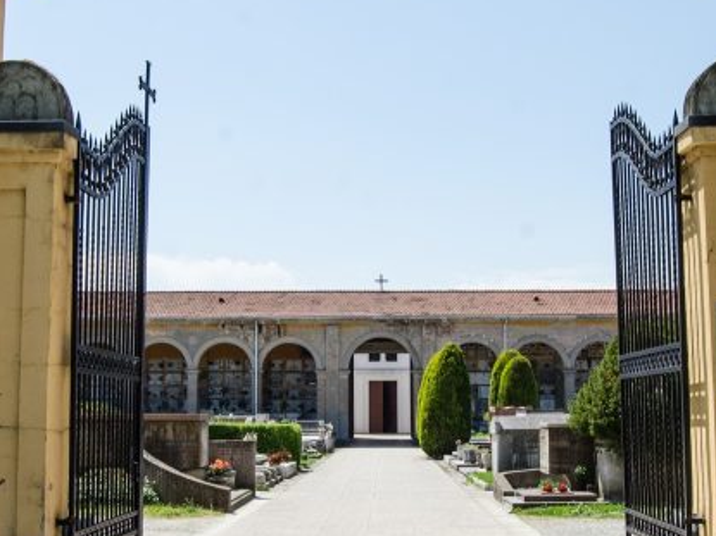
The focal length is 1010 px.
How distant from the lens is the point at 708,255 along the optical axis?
586cm

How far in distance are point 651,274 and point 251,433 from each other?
64.0ft

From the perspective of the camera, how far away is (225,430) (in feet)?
83.9

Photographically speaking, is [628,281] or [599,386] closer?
[628,281]

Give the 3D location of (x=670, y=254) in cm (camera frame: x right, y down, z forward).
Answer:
(203, -9, 650)

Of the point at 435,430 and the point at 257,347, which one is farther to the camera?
the point at 257,347

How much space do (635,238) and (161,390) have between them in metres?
39.8

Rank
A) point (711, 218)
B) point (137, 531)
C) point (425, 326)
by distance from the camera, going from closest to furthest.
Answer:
point (711, 218), point (137, 531), point (425, 326)

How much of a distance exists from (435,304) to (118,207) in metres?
38.5

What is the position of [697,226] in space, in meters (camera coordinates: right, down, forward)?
(2.04, -0.25, 6.02)

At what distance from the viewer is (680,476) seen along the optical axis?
626 centimetres

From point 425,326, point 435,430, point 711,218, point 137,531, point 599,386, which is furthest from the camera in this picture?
point 425,326

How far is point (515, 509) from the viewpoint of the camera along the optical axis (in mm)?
15957

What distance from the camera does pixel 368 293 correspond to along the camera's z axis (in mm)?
46755

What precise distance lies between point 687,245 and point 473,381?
128ft

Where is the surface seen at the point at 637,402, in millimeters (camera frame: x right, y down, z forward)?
(2042, 985, 7268)

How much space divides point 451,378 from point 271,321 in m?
13.6

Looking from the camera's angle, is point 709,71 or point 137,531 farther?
point 137,531

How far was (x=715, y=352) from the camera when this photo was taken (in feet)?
18.9

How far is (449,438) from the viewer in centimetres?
3175

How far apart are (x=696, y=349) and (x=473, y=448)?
21.2 meters

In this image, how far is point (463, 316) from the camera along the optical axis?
143 feet

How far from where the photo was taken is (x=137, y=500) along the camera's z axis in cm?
728
